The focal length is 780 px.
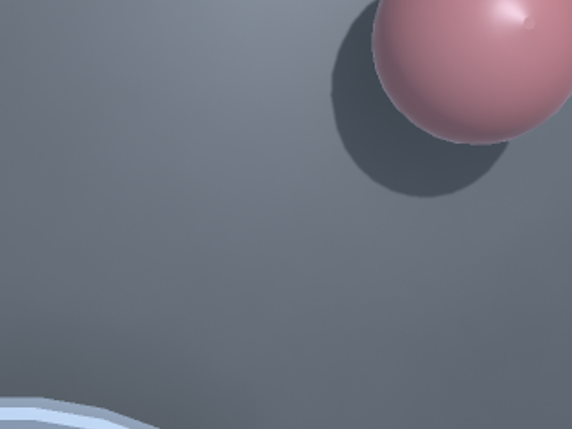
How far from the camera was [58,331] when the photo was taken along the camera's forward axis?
260mm

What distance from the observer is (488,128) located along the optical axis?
0.227m

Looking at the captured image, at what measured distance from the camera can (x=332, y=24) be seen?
0.267 meters

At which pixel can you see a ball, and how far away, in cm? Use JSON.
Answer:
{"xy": [481, 36], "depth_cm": 21.0}

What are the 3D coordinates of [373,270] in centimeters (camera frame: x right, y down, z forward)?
(3.1, 2.0, 27.8)

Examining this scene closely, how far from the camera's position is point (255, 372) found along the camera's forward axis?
27.3 cm

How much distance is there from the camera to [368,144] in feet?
0.896

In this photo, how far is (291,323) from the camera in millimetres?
274

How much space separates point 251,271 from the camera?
27.0 cm

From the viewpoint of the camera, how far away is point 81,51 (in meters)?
0.253
